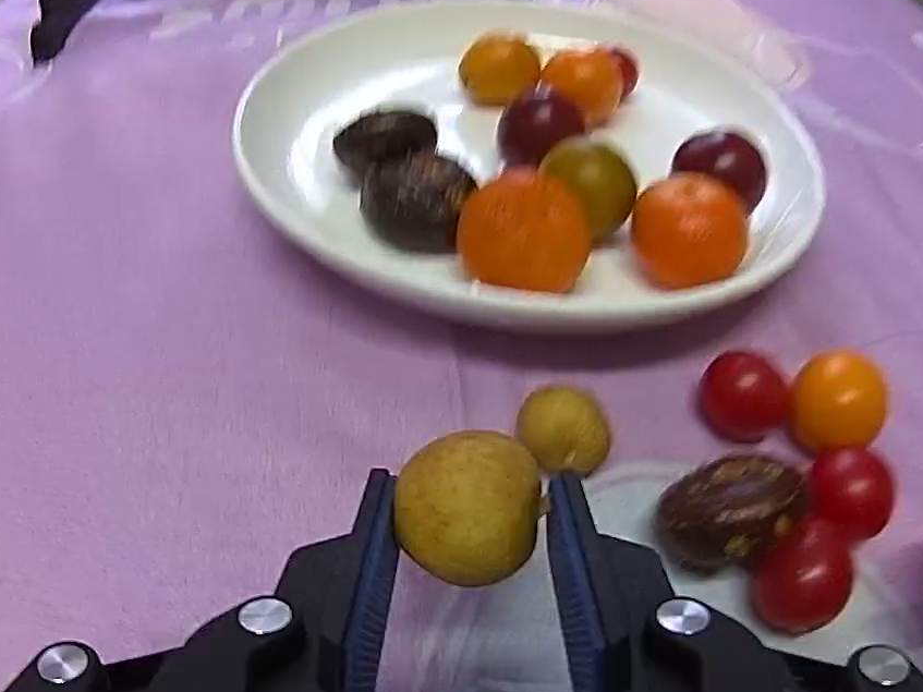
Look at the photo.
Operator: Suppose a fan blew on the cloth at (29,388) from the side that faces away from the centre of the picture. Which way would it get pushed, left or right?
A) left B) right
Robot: B
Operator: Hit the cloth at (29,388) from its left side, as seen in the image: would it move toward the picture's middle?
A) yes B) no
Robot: A
